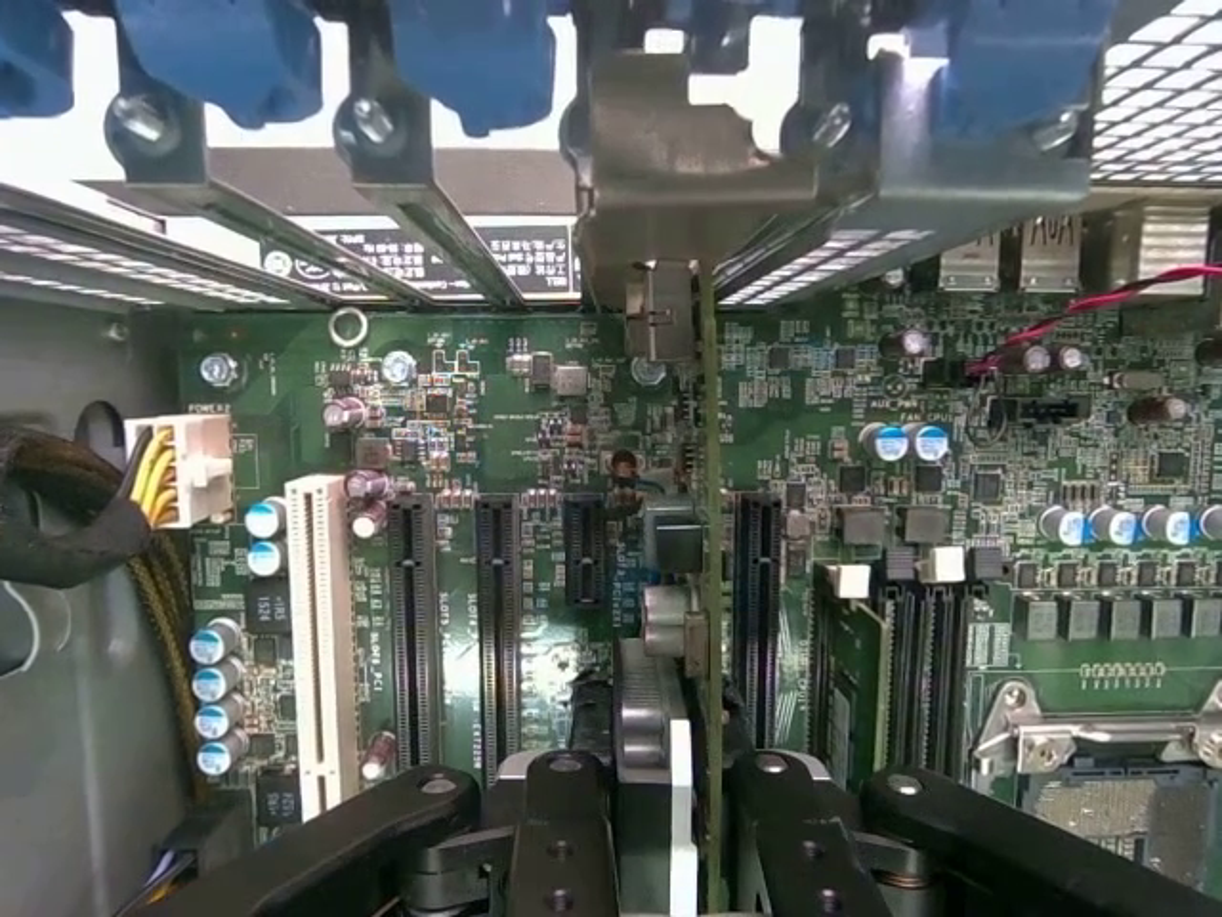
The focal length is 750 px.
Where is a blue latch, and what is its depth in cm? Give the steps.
Pixel: (480, 60)
Opposite edges: (400, 68), (554, 68)
Span in pixels = 554 − 400 = 154 px
Actual span ≈ 1.2 cm
Distance from the camera = focal length × actual span ÷ span in pixels = 750 × 1.2 ÷ 154 = 5.8 cm
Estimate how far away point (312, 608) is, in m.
0.17
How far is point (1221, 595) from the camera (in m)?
0.19
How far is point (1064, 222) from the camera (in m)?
0.16
